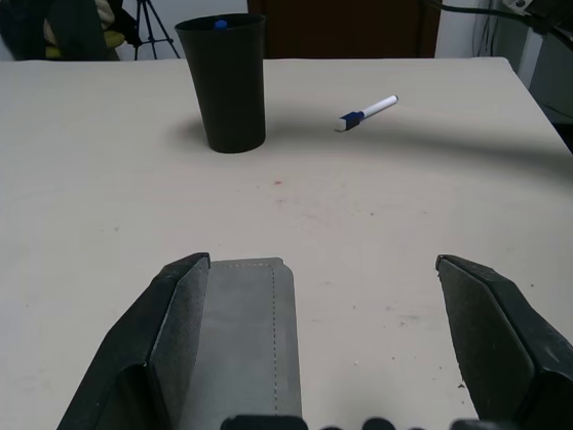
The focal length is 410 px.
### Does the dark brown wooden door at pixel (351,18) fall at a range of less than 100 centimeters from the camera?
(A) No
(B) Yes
A

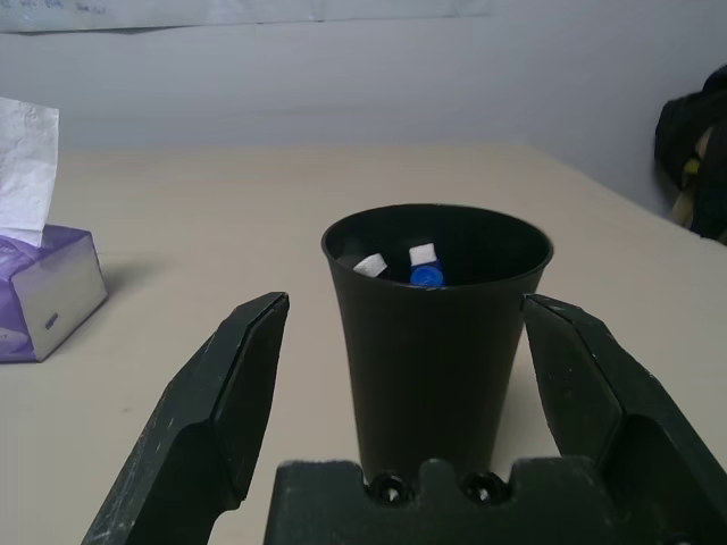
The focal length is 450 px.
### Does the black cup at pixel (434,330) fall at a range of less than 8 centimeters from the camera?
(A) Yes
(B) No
B

